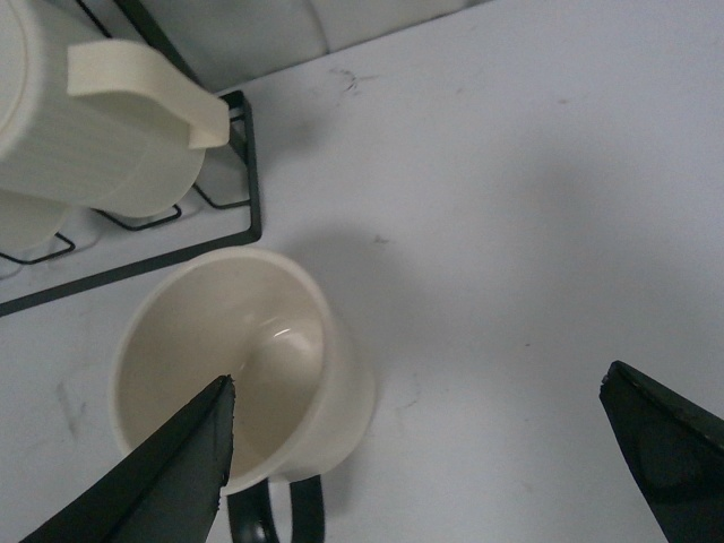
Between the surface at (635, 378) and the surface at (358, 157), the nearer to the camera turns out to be the surface at (635, 378).
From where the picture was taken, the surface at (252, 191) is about 29.9 cm away.
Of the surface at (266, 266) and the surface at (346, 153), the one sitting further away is the surface at (346, 153).
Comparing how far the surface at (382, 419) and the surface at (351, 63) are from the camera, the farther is the surface at (351, 63).
